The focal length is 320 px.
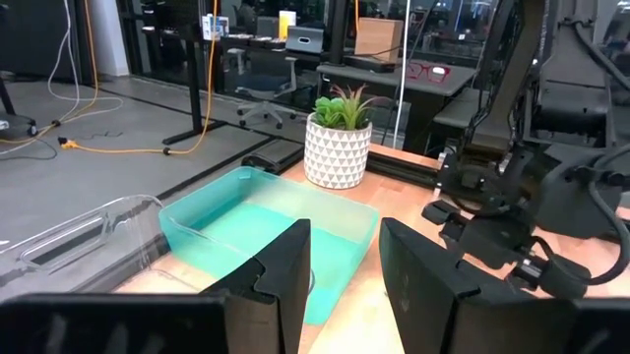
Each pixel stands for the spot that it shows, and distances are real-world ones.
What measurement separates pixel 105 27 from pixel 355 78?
5243mm

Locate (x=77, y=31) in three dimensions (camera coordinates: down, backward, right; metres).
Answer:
(-2.040, -4.323, -3.300)

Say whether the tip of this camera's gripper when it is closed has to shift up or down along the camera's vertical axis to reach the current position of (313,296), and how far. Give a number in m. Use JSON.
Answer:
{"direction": "down", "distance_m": 0.105}

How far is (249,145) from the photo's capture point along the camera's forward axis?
322.4cm

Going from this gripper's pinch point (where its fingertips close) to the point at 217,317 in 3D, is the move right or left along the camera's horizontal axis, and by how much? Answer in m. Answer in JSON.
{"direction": "left", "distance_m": 0.021}

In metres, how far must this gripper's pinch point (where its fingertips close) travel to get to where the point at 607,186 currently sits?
0.281

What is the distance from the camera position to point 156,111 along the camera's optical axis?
12.742 ft

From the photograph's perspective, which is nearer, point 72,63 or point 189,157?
point 189,157

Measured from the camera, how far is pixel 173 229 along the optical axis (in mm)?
404

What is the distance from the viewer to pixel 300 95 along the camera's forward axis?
3.629 metres

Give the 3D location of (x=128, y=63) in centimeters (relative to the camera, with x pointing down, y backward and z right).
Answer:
(-191.2, -515.2, -309.0)

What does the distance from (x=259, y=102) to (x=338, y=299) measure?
3920 millimetres

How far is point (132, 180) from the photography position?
2448 mm

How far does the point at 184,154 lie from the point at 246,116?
36.20 inches

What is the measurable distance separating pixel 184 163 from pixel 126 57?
3571 millimetres

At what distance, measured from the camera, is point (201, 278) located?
0.413m

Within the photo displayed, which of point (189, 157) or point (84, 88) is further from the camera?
point (84, 88)

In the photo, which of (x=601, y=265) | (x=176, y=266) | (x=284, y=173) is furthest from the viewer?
(x=284, y=173)

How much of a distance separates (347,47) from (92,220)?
1195 mm

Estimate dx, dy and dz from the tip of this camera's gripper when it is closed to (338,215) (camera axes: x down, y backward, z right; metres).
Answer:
(0.037, -0.397, 0.022)

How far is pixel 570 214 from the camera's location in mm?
279

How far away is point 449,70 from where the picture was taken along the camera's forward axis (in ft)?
3.815

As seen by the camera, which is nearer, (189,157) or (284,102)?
(189,157)

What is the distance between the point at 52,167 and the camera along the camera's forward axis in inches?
99.11

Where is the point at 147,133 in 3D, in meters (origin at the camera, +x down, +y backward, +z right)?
(-0.487, -3.265, -1.759)

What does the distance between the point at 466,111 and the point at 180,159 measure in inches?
97.15

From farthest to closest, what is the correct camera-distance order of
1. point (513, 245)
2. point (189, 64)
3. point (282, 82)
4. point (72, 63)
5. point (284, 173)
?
point (72, 63) → point (282, 82) → point (189, 64) → point (284, 173) → point (513, 245)
